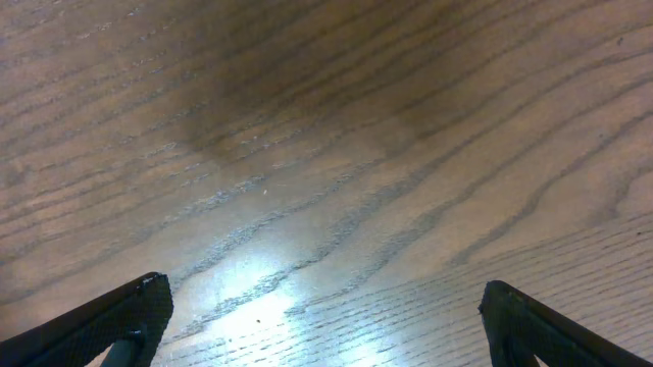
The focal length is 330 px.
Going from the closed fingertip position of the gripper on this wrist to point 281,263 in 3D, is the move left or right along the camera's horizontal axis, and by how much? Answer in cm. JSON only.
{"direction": "left", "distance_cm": 1.9}

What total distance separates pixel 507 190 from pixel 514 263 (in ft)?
0.117

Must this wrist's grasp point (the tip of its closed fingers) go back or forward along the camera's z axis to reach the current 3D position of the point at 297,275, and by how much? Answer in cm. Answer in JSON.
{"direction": "forward", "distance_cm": 5.8}

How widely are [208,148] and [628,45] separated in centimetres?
17.9

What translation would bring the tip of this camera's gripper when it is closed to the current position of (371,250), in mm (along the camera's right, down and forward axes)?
(22, -4, 56)

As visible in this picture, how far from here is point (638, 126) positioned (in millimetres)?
141

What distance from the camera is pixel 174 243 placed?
0.490 ft

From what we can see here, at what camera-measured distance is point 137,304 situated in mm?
81

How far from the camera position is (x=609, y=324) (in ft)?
0.522

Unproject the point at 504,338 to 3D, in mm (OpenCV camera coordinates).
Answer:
(47, 41, 85)

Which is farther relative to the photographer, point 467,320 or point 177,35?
point 467,320

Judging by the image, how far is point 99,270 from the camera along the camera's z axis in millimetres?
151

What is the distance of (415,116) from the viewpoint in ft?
0.459

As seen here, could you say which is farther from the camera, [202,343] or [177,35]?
[202,343]

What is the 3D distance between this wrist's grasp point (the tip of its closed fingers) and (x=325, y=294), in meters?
0.062

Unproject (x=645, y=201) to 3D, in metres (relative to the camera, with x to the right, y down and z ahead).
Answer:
(0.145, 0.009, 0.148)

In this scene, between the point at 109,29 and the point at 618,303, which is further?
the point at 618,303

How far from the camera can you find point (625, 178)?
146 mm

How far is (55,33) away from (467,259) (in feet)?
0.656

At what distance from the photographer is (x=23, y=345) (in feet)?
0.193

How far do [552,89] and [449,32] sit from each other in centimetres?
5.1

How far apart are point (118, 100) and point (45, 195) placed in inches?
2.17

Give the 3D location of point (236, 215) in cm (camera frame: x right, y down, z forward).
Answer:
(-3.9, 1.5, 14.7)

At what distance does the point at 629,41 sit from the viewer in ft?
0.443
